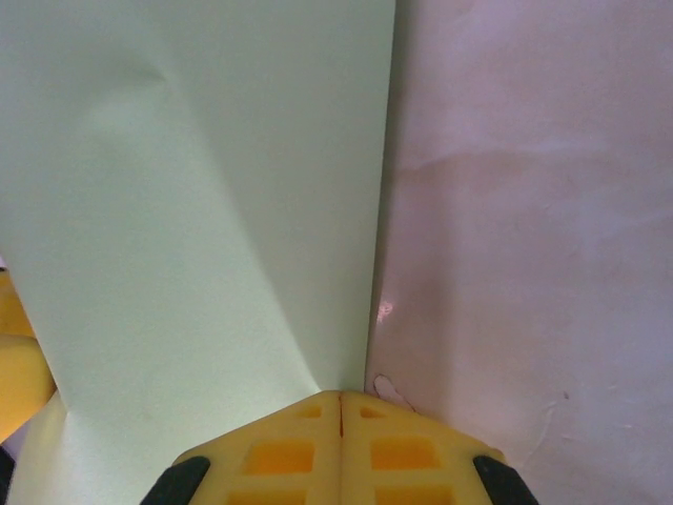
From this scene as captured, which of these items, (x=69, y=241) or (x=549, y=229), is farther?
(x=69, y=241)

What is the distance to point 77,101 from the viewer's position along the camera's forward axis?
0.107m

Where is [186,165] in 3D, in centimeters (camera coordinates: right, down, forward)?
(-3.4, -2.1, 9.4)

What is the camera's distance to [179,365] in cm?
11.8

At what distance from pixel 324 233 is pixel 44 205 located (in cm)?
9.8

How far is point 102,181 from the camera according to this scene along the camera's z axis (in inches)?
4.41

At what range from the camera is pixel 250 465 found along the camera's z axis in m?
0.067

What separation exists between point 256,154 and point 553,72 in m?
0.054

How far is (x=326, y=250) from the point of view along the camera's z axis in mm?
82

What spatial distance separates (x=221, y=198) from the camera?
0.092 m

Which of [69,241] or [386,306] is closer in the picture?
[386,306]

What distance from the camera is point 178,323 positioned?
0.113 meters

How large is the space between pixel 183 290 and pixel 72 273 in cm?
4.9

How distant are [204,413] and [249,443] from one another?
58 millimetres

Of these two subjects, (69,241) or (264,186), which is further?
(69,241)

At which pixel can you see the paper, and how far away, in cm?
(200, 210), 9.6 cm

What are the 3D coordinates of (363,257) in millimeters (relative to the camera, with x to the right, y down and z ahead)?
(5, 0, 78)

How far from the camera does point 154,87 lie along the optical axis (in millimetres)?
92
